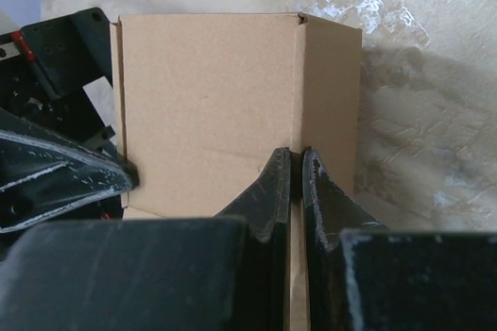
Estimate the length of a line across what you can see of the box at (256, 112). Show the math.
Actual size: about 12.3 cm
Endpoints: (117, 117), (357, 109)
Size in the image = sqrt((357 - 117)^2 + (117 - 109)^2) = 240 px
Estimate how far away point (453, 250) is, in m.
0.032
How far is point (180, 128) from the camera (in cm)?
17.2
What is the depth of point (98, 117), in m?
0.284
